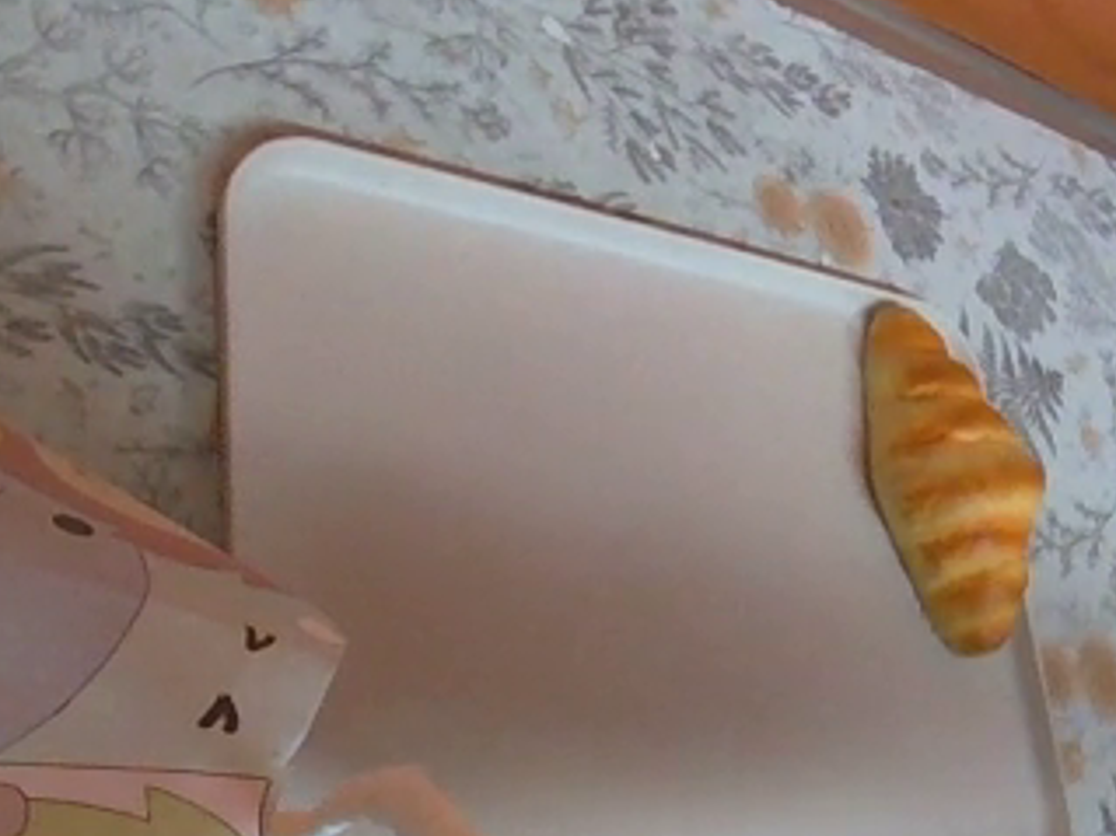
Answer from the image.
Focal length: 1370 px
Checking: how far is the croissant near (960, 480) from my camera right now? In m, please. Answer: Around 0.563 metres
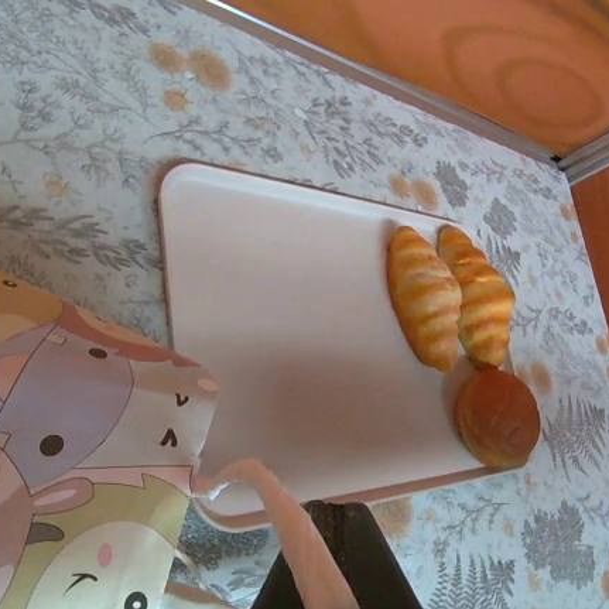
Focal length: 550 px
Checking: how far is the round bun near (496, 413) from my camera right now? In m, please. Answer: Around 0.501 metres
